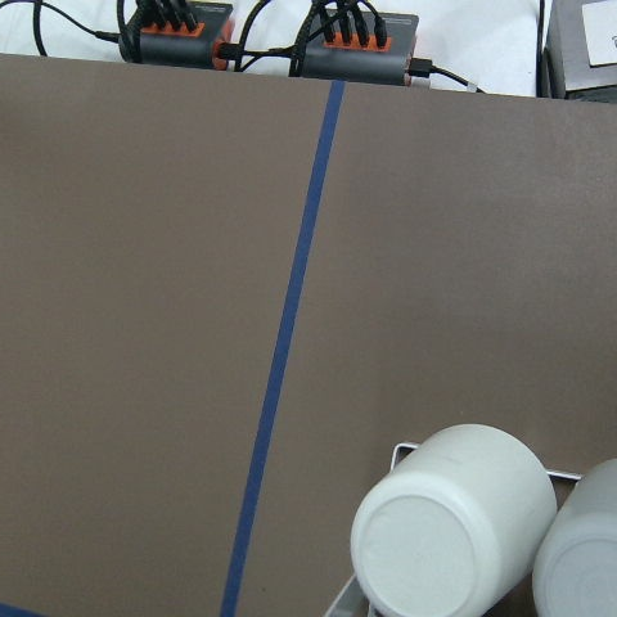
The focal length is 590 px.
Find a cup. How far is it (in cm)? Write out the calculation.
Pixel: (449, 530)
Edges: (396, 467), (508, 589)
Span in the image = sqrt((508 - 396)**2 + (589 - 467)**2) = 166 px
True span ~ 5.8 cm
Depth = focal length * true span / span in the image = 590 * 5.8 / 166 = 20.6 cm
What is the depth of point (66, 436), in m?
0.413
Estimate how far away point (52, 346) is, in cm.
42.5
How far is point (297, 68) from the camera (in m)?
0.471
